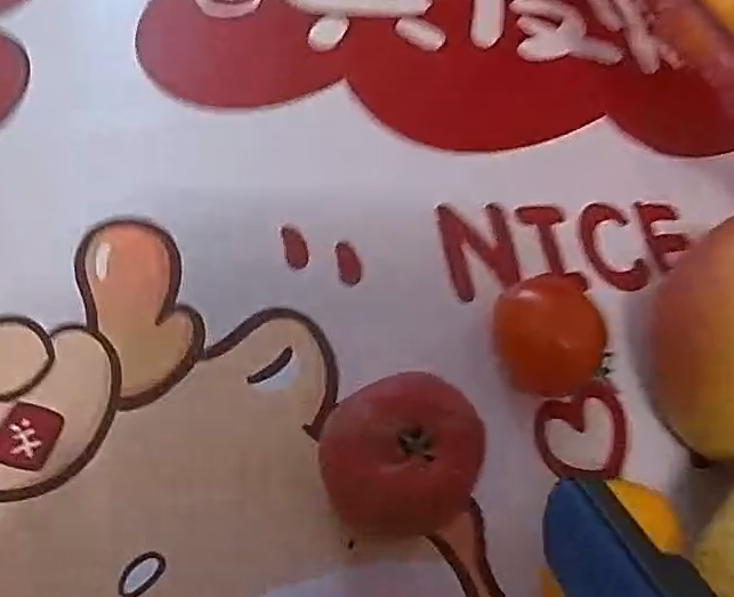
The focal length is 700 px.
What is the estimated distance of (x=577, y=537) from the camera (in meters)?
0.10

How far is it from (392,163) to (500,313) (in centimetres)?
6.3

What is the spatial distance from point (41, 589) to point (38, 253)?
0.287 ft

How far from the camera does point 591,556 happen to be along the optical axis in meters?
0.10

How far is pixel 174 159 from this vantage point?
194 millimetres

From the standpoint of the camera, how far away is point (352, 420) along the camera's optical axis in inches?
5.47

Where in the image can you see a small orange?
(648,516)

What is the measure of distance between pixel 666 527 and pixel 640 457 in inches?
1.59

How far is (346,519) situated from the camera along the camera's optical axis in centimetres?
15.3

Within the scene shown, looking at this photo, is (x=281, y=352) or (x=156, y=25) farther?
(x=156, y=25)

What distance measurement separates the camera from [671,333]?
0.536 feet

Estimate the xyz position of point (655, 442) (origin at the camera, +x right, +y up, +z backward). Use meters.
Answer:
(0.080, -0.039, -0.178)

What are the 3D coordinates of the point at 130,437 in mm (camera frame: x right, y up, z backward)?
(-53, -32, -152)

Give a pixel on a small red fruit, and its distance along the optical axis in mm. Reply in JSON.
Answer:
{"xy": [403, 451], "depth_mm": 135}

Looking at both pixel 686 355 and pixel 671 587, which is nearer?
pixel 671 587

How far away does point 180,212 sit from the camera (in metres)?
0.18

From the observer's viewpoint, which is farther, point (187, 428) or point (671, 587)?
point (187, 428)

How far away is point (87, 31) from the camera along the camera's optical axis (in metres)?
0.22

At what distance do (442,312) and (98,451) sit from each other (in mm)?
94

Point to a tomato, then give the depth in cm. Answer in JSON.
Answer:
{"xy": [549, 333], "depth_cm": 16.3}
